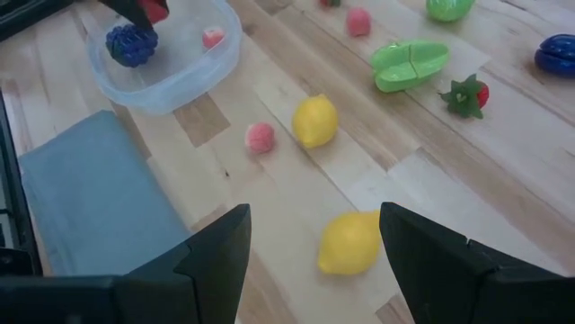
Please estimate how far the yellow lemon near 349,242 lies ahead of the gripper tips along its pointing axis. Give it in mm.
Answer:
About 83 mm, forward only.
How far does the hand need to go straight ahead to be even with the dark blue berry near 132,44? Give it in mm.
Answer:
Roughly 281 mm ahead of the tips.
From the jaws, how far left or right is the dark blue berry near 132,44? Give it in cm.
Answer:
Best guess: 19.9 cm left.
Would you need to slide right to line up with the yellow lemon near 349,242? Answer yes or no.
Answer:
Yes.
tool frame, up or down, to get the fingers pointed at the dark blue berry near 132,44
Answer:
Move the gripper up.
